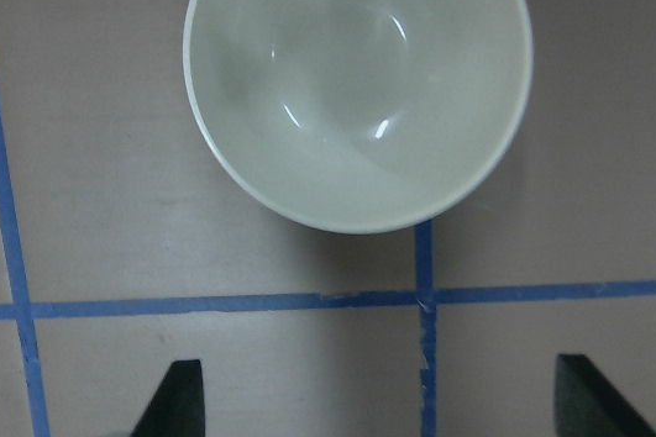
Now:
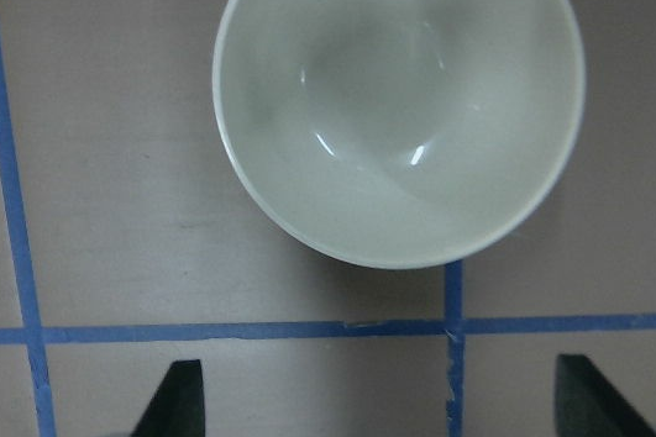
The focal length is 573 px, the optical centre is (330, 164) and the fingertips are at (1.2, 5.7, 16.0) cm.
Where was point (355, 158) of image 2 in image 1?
[325, 133]
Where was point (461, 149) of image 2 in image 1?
[422, 121]
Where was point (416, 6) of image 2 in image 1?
out of view
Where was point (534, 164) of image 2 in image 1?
[486, 130]
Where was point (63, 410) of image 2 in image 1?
[52, 382]
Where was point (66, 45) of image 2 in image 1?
[50, 29]
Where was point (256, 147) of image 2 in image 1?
[230, 124]
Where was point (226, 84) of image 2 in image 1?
[197, 63]
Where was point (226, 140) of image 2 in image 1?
[199, 117]
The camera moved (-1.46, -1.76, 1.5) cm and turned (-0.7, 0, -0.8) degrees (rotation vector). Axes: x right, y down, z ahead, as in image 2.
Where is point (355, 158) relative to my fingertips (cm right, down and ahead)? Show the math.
In image 1: (325, 133)
Lens distortion: small
With the camera's turn undone = (325, 133) rotated by (0.7, 0, 0.8) degrees = (325, 126)
Disparity in y = 126 − 158 = -32 px
Pixels from centre = 126 − 164 = -38 px
Depth = (focal length × move down − pixels from centre × move ahead) ÷ disparity = (573 × (-1.76) − (-38) × 1.5) ÷ (-32) = (-1008.48 − (-57)) ÷ (-32) = -951.48 ÷ (-32) = 29.7 cm
Right of the camera = (x − centre x) × depth ÷ focal length = (355 − 330) × 29.7 ÷ 573 = 1.3 cm
Down from the camera = (y − centre y) × depth ÷ focal length = (158 − 164) × 29.7 ÷ 573 = -0.3 cm
Offset = (right, down, depth) − fingertips = (1.3, -0.3, 29.7) − (1.2, 5.7, 16.0) = (0.1, -6.0, 13.7) cm
Is that point where the fingertips would close? no
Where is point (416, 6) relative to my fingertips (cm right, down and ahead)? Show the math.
In image 1: out of view, so can't triangulate
Depth ≈ 29.0 cm
Right of the camera = (x − centre x) × depth ÷ focal length = (416 − 330) × 29.0 ÷ 573 = 4.4 cm
Down from the camera = (y − centre y) × depth ÷ focal length = (6 − 164) × 29.0 ÷ 573 = -8.0 cm
Offset = (right, down, depth) − fingertips = (4.4, -8.0, 29.0) − (1.2, 5.7, 16.0) = (3.2, -13.7, 13.0) cm
Is that point where the fingertips would close? no
